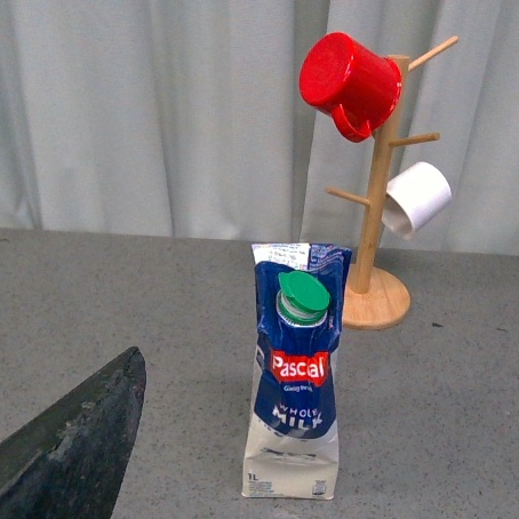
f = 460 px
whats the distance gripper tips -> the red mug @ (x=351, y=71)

~34.0 cm

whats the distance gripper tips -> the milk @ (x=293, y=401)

~17.7 cm

